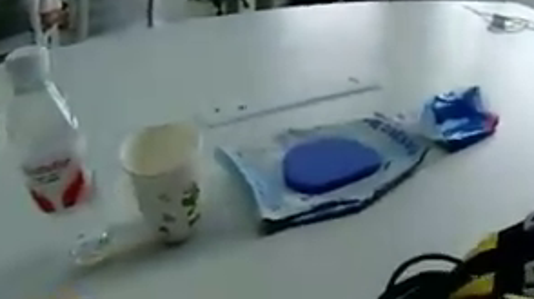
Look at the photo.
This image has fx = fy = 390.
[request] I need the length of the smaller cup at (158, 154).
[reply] roughly 9.3 cm
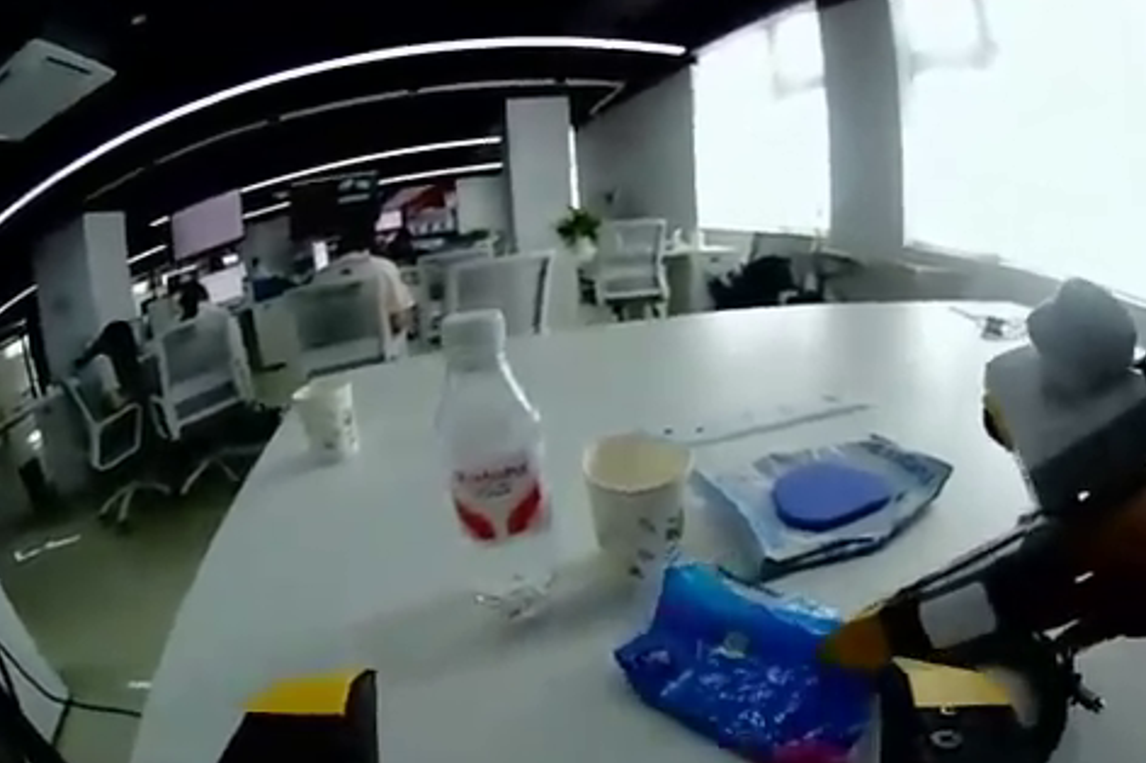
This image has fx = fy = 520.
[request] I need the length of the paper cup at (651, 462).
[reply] roughly 9.0 cm
